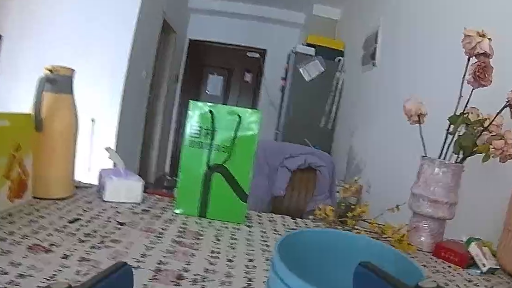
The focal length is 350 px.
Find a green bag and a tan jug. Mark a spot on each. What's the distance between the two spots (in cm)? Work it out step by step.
Green bag: pixel (220, 135), depth ≈ 83.9 cm
Tan jug: pixel (56, 121), depth ≈ 73.6 cm
Offset in the image plane ≈ 39.5 cm
Depth offset = 83.9 - 73.6 = 10.3 cm
Straight-line distance = √(offset in the image plane² + depth offset²) = √(39.5² + 10.3²) = 40.8 cm
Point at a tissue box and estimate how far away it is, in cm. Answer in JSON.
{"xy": [121, 185], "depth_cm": 85.2}
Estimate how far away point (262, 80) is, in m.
5.292
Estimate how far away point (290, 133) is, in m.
3.575
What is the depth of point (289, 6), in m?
4.519
